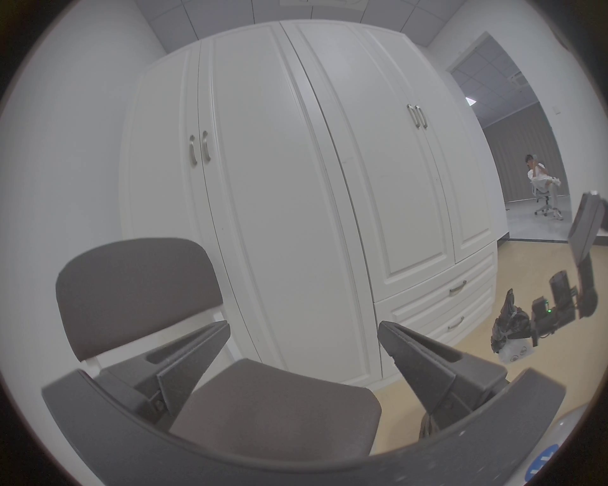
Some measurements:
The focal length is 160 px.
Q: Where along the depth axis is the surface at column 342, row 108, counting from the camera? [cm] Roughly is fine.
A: Roughly 44 centimetres.
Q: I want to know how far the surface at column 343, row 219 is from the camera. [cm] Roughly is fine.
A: Estimated at 46 centimetres.
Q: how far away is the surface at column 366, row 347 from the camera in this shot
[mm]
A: Its depth is about 485 millimetres.
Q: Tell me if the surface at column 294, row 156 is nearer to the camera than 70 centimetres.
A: Yep.
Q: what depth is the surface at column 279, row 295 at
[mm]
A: The surface at column 279, row 295 sits about 457 millimetres away.
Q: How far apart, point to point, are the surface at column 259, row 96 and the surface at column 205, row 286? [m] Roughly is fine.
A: ~0.61 metres
